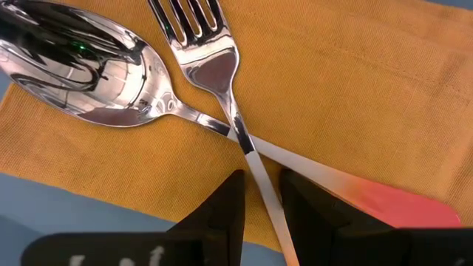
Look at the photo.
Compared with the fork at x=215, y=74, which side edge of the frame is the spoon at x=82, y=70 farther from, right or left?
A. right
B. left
A.
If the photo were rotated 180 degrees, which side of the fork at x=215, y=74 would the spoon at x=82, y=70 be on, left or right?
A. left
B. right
B.
